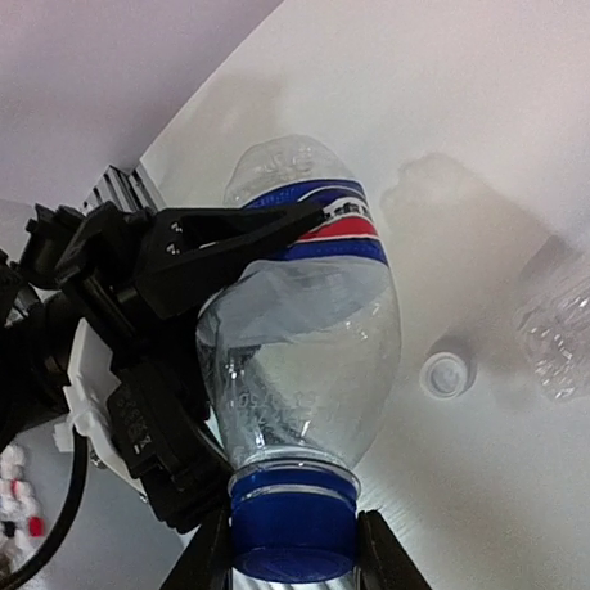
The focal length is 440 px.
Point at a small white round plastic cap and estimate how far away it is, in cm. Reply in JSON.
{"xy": [446, 373], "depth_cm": 28.6}
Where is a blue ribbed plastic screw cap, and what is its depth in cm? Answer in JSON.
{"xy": [292, 525], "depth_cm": 8.3}
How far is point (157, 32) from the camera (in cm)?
51.7
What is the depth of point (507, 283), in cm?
27.8
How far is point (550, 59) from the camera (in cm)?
28.8
